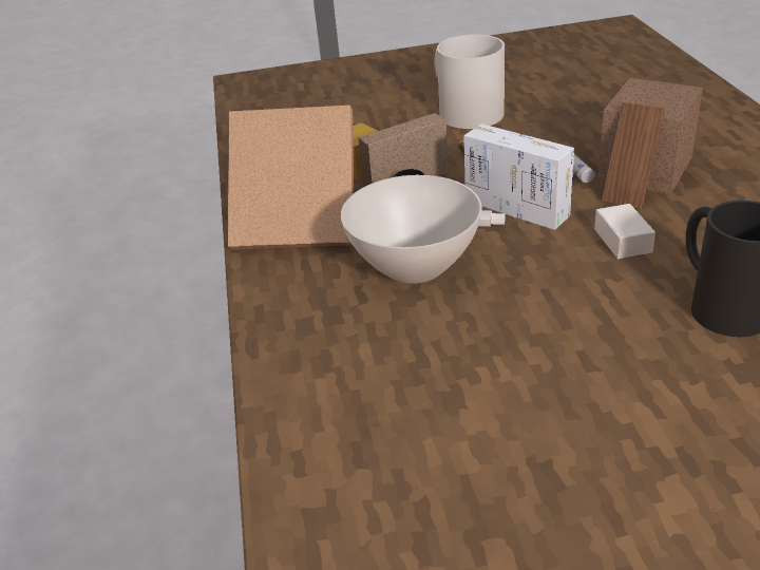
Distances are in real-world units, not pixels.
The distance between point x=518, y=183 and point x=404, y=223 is 0.13 m.
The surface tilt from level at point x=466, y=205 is 70°.
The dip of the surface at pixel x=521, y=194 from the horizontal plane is 90°.
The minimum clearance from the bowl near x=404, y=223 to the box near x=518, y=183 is 0.07 m.
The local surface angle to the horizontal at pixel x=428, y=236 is 50°.
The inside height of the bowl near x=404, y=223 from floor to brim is 0.07 m.
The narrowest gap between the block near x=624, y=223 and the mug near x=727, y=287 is 0.05 m.
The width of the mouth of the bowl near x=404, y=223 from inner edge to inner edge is 0.14 m.
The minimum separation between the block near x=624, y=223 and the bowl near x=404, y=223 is 0.14 m.
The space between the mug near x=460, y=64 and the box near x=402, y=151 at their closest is 0.11 m.
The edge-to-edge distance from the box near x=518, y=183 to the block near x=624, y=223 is 0.04 m.
